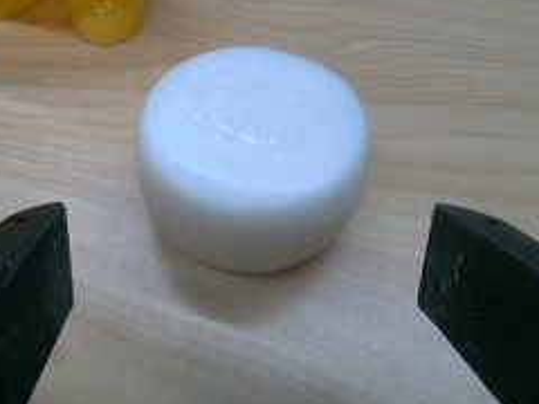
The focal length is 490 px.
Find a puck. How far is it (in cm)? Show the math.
Position in the image: (252, 153)
Opposite edges: (138, 160), (367, 160)
Size in the image = 367 - 138 = 229 px
True size ≈ 6.0 cm
Distance = focal length · true size / size in the image = 490 · 6.0 / 229 = 12.8 cm
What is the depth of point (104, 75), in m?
0.195
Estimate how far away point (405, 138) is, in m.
0.174
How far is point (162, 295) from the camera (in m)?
0.144
